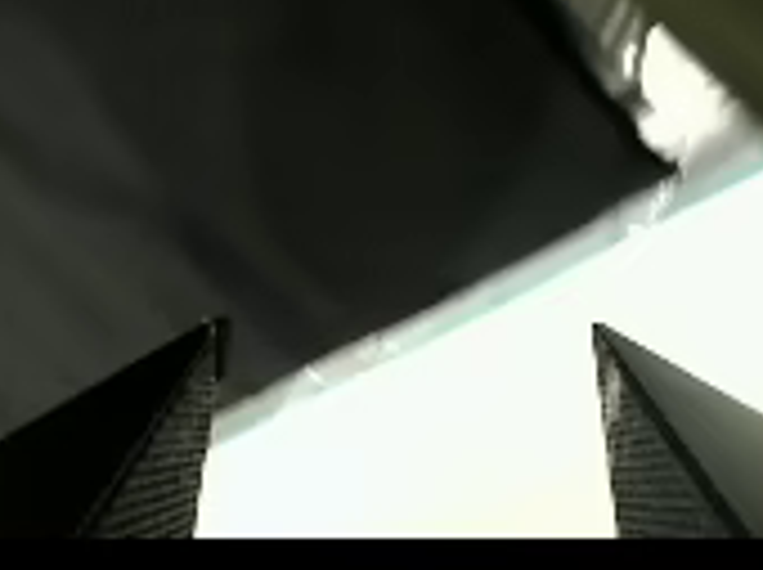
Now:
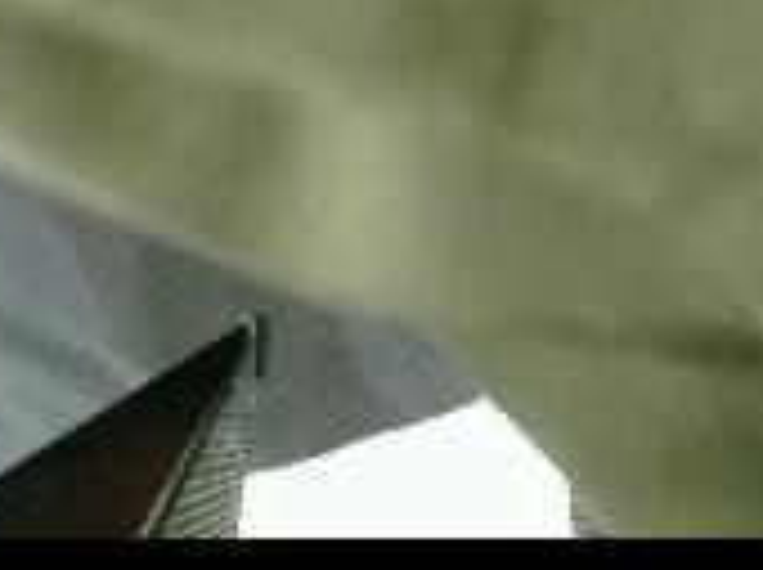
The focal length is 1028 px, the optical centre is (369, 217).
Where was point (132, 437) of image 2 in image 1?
on the gripper
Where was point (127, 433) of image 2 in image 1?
on the gripper
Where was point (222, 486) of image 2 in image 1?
on the gripper
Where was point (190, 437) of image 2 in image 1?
on the gripper
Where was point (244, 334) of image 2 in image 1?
on the gripper
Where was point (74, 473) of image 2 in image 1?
on the gripper
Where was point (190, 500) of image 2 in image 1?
on the gripper
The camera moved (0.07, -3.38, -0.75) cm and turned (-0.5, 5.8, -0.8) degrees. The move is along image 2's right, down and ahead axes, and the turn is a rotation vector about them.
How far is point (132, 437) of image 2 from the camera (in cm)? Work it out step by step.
Match in image 1: it moves with the camera, so can't triangulate
Estimated depth ≈ 12.1 cm
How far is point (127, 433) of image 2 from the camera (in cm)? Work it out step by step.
Match in image 1: it moves with the camera, so can't triangulate
Estimated depth ≈ 12.2 cm
